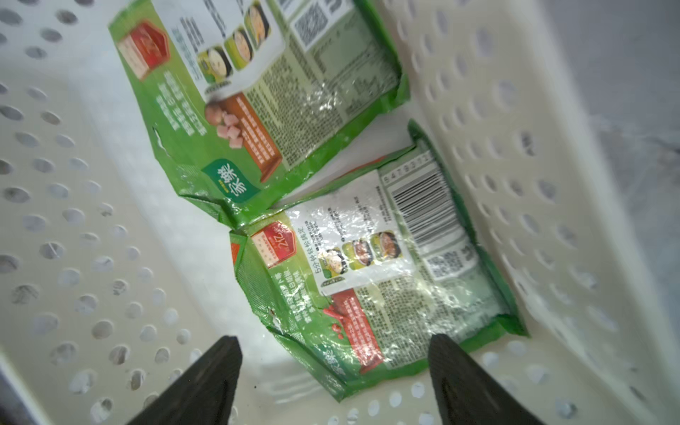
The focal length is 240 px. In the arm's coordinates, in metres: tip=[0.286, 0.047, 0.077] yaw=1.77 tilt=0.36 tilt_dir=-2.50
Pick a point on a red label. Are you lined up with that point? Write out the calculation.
Red label: at (345, 310)
Going straight down, the gripper lands at: (349, 288)
Offset right in the image ≈ -0.002 m
Offset up in the image ≈ -0.014 m
Image right, in the arm's axes = (cos(yaw), sin(yaw)) = (cos(1.77), sin(1.77)) = (-0.198, 0.980)
Image up, in the arm's axes = (-sin(yaw), cos(yaw)) = (-0.980, -0.198)
Move = offset right × image right + offset up × image up = -0.002 × (-0.198, 0.980) + (-0.014) × (-0.980, -0.198) = (0.014, 0.001) m
Goal = tip + move = (0.286, 0.047) + (0.014, 0.001) = (0.300, 0.048) m
Distance to move = √(0.014² + 0.001²) = 0.014 m
Lined up (within 0.02 m)? 0.014 < 0.02, so yes
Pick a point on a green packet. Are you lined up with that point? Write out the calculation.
Green packet: at (260, 81)
Going straight down, the gripper lands at: (349, 288)
Offset right in the image ≈ -0.049 m
Offset up in the image ≈ 0.110 m
Image right, in the arm's axes = (cos(yaw), sin(yaw)) = (cos(1.77), sin(1.77)) = (-0.198, 0.980)
Image up, in the arm's axes = (-sin(yaw), cos(yaw)) = (-0.980, -0.198)
Move = offset right × image right + offset up × image up = -0.049 × (-0.198, 0.980) + 0.110 × (-0.980, -0.198) = (-0.098, -0.070) m
Goal = tip + move = (0.286, 0.047) + (-0.098, -0.070) = (0.188, -0.023) m
Distance to move = √((-0.098)² + (-0.070)²) = 0.120 m
Lined up (within 0.02 m)? 0.120 ≥ 0.02, so no
